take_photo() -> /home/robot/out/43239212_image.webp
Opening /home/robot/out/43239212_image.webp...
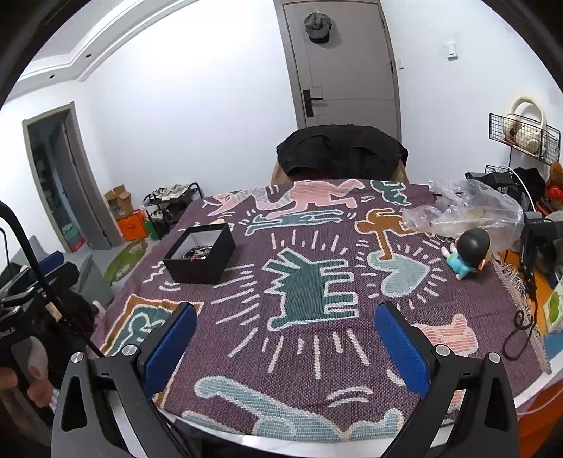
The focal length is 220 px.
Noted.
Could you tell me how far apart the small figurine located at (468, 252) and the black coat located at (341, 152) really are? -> 0.611 meters
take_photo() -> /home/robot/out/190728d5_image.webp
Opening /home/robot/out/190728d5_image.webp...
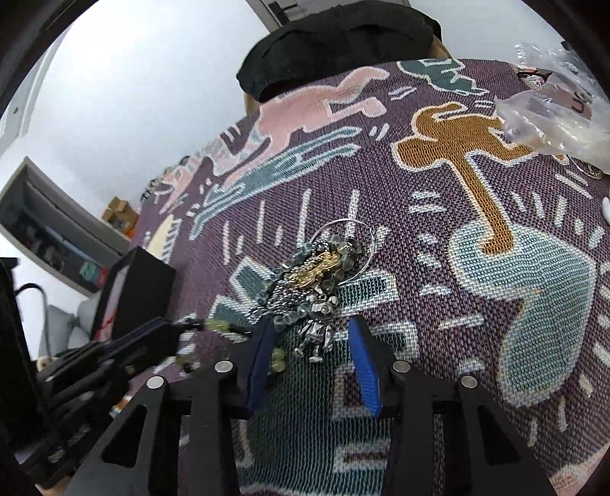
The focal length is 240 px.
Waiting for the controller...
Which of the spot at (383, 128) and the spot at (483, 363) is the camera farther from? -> The spot at (383, 128)
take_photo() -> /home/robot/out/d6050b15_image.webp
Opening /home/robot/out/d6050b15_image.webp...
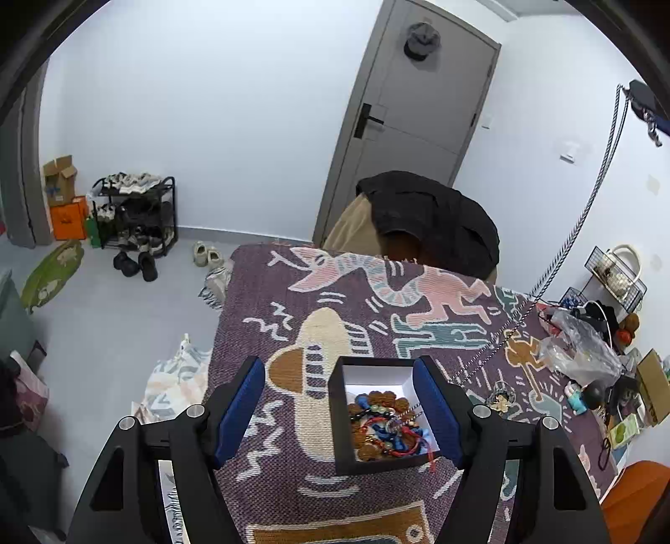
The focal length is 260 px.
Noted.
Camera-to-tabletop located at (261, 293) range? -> 0.381 meters
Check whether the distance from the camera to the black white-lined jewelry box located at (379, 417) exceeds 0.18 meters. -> Yes
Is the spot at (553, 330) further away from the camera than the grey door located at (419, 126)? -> No
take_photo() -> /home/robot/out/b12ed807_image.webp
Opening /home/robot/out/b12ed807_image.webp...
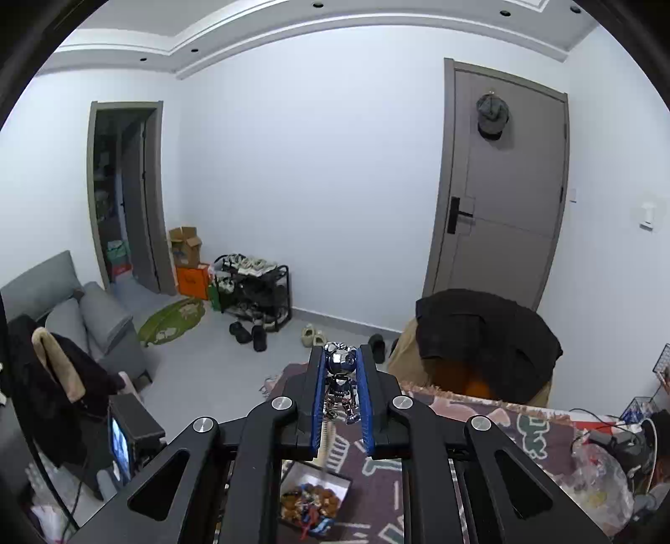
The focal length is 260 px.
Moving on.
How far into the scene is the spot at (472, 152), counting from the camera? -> 1.251 meters
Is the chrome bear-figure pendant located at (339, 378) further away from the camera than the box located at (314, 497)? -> No
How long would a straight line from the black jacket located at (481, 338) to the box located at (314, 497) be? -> 0.587 meters
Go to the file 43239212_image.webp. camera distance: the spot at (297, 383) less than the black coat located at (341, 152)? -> Yes
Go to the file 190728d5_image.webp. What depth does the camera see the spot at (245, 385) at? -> 0.071 meters
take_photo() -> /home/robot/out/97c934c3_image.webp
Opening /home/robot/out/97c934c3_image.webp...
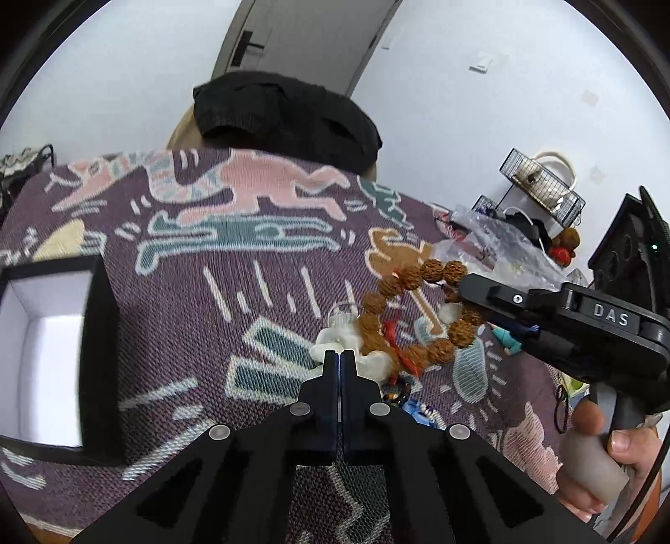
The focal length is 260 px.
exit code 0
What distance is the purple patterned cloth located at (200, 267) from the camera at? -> 0.207 meters
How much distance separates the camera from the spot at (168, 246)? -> 0.206 meters
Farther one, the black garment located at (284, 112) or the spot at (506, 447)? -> The black garment located at (284, 112)
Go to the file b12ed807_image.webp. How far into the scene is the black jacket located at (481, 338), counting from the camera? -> 0.647 meters
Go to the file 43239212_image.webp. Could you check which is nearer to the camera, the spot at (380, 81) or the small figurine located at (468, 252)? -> The small figurine located at (468, 252)
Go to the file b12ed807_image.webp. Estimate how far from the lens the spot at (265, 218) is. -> 1.904 meters
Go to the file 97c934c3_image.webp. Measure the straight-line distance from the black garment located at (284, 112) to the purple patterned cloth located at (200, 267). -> 0.465 meters
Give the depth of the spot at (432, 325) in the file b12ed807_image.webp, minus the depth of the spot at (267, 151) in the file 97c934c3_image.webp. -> 0.188 meters
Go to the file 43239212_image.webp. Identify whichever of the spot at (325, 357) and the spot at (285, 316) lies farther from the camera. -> The spot at (285, 316)
